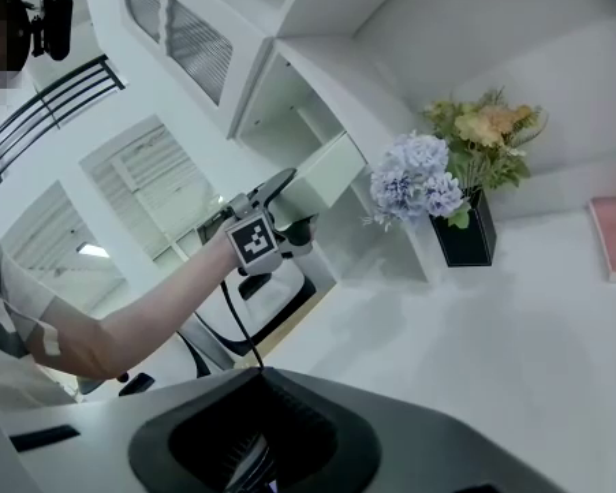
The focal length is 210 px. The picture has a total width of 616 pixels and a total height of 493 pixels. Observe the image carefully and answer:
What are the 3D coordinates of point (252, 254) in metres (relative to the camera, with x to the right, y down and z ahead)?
(-0.067, 0.009, 0.242)

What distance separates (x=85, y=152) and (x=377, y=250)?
212.3 centimetres

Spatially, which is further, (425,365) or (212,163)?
(212,163)

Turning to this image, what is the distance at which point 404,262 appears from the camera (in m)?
0.483

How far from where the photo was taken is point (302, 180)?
28.6cm

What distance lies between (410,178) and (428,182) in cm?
2.2

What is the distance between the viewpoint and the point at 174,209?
3.241 m

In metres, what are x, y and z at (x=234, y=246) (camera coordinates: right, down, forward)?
(-0.084, -0.001, 0.228)

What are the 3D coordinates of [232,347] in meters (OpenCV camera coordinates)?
(-0.324, 0.453, 0.814)

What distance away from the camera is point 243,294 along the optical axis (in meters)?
0.813

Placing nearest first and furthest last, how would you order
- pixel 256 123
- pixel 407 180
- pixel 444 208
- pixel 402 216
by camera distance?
pixel 444 208 → pixel 407 180 → pixel 402 216 → pixel 256 123

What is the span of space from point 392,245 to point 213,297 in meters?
0.682

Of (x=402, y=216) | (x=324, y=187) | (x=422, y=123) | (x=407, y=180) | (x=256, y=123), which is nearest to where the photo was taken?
(x=407, y=180)

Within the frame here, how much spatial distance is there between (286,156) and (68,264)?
13.315 feet

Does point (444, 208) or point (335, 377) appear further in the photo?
point (335, 377)

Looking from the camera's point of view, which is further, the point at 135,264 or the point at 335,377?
the point at 135,264

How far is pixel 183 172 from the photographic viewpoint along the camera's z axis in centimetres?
293.5

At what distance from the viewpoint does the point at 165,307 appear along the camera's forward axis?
0.230 metres

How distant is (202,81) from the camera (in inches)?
15.26

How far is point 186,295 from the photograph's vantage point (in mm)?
242

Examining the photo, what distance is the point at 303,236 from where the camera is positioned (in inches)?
11.77

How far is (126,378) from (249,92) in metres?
1.005

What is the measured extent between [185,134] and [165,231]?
2778 millimetres
